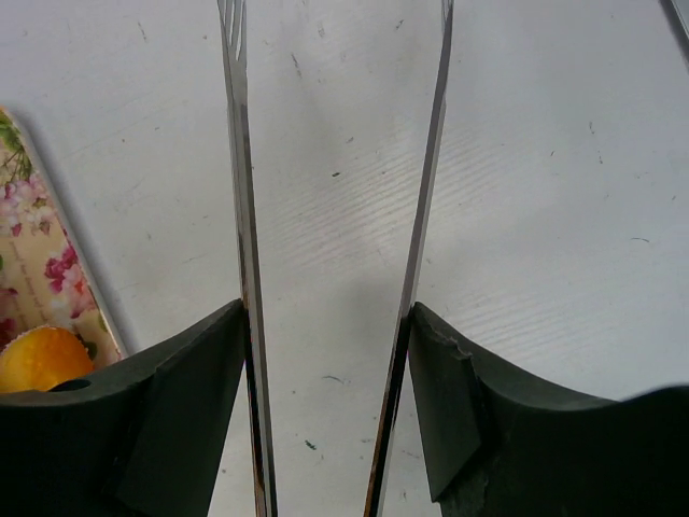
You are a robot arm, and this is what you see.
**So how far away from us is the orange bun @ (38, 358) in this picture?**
~23.2 centimetres

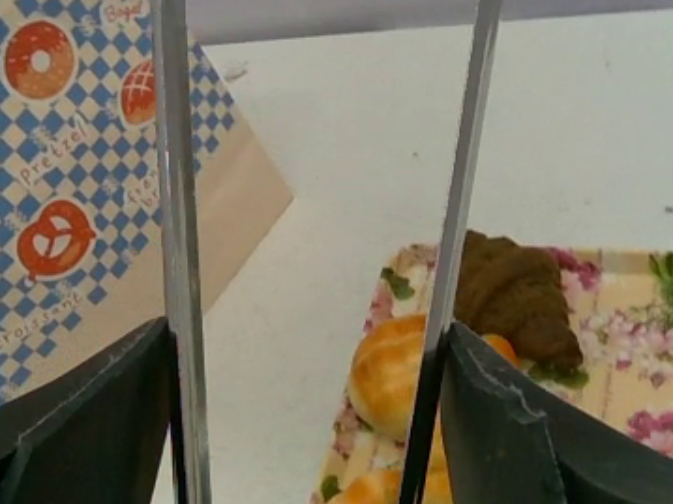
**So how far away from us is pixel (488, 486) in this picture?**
~10.2 centimetres

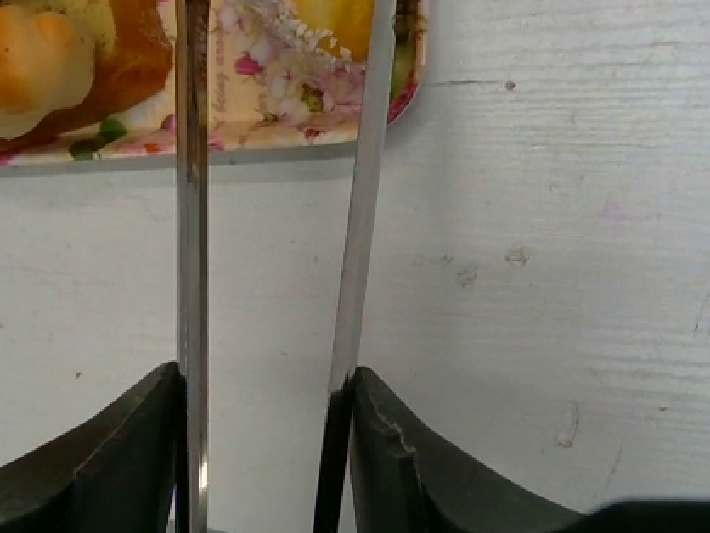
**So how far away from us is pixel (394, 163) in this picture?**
~20.6 centimetres

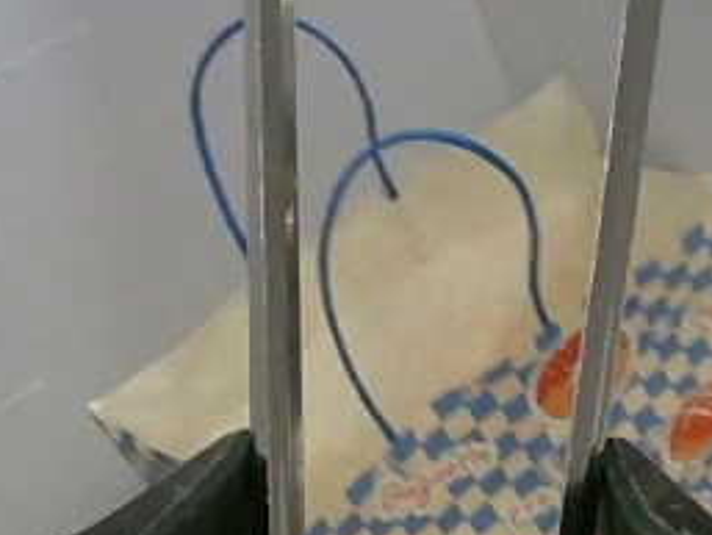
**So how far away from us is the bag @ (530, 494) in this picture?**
~44.2 centimetres

